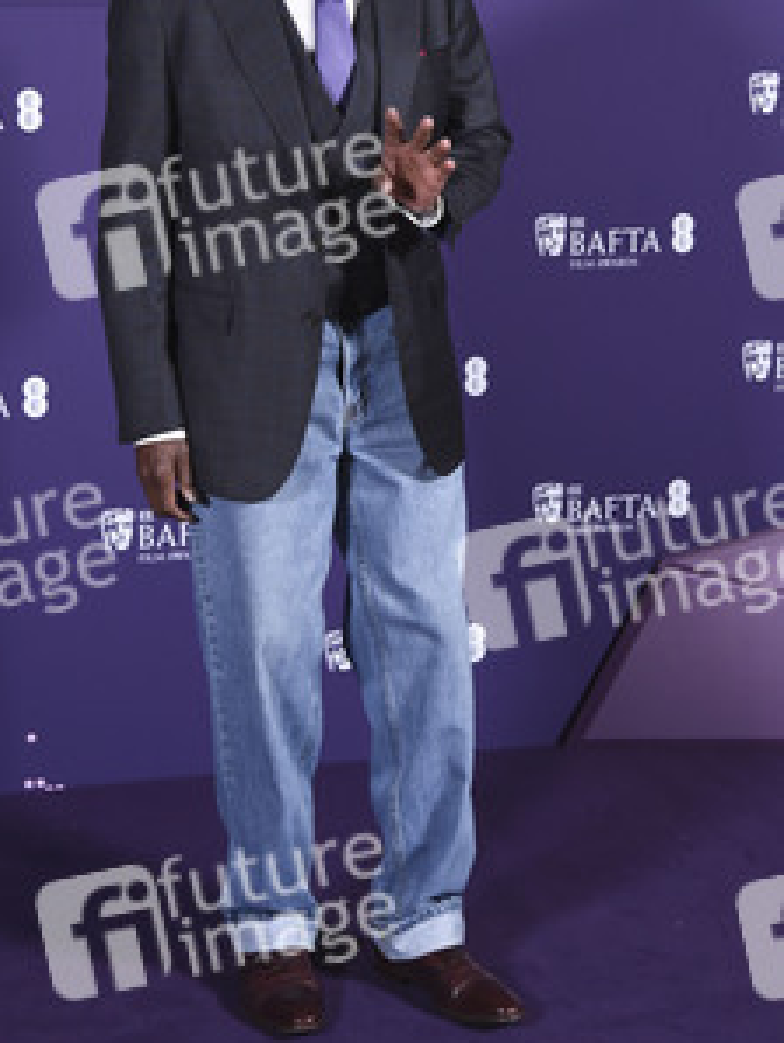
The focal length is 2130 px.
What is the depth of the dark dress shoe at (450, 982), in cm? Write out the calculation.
Opposite edges: (375, 951), (516, 1025)
Physical size parallel to the image plane ~ 24.0 cm
Size in pixels = sqrt((516 - 375)**2 + (1025 - 951)**2) = 159 px
Distance from the camera = focal length * physical size / size in pixels = 2130 * 24.0 / 159 = 321.5 cm
